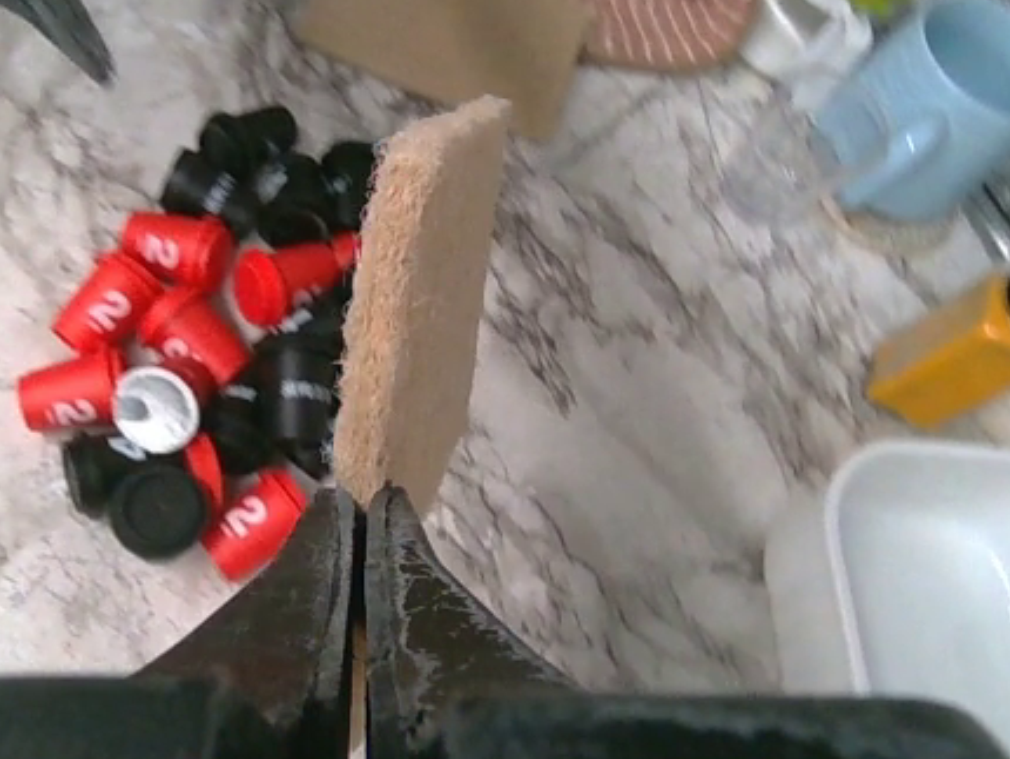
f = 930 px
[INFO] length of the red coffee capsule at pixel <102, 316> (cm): 4.4
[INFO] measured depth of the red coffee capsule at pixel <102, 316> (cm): 38.5
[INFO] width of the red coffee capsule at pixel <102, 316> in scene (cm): 2.8
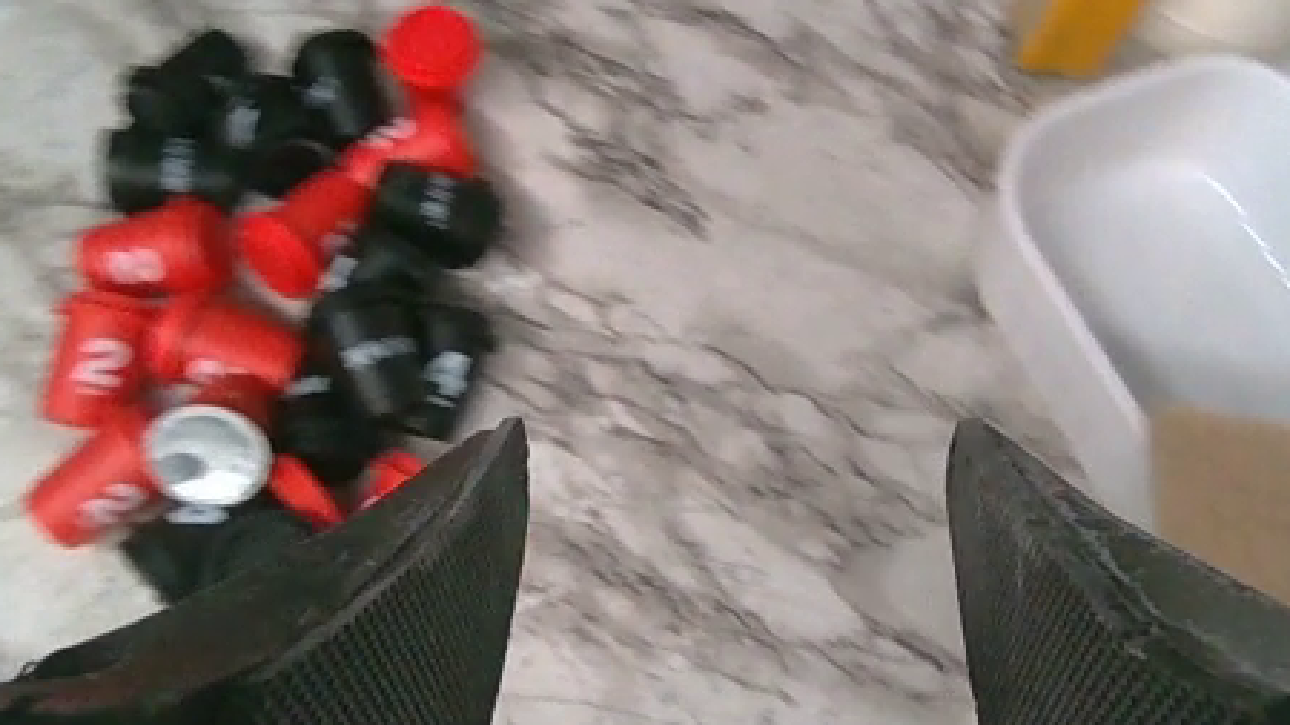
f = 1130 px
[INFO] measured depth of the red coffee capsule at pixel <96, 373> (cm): 36.2
